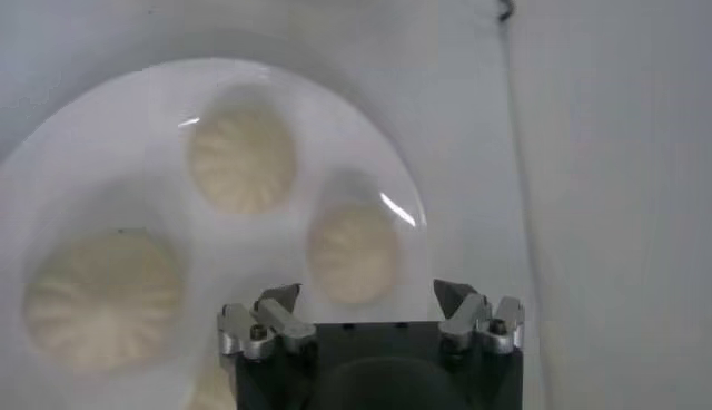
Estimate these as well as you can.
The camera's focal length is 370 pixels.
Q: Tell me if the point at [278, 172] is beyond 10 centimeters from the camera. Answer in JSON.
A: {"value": true}
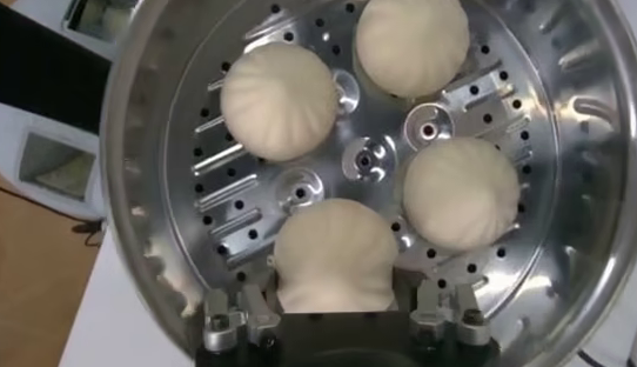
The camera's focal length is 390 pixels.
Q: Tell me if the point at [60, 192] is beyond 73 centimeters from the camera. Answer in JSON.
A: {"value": true}
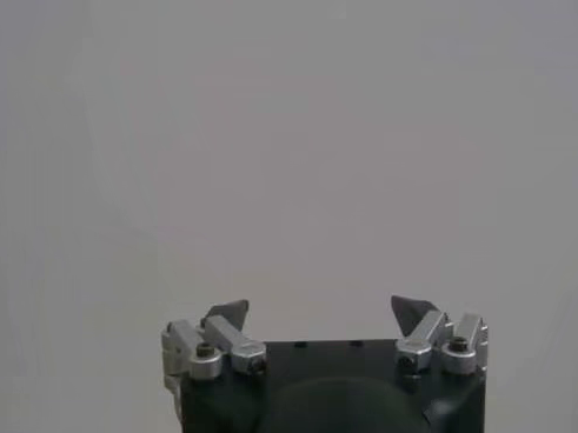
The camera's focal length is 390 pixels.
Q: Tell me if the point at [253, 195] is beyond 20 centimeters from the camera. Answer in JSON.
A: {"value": true}
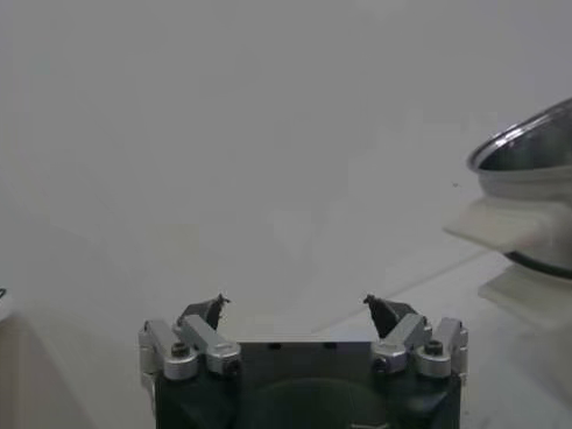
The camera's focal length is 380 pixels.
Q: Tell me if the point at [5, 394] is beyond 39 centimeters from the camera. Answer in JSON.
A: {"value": true}
